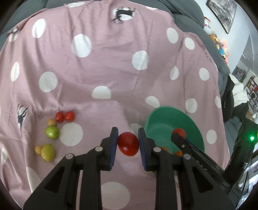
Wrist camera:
Looking at this photo, what's the depth of the spot at (78, 42) (inches)?
8.4
Which one is more distant from the lens: the spot at (78, 88) or the spot at (152, 144)?
spot at (78, 88)
What's the camera depth reading for the spot at (195, 137) (inches)?
10.0
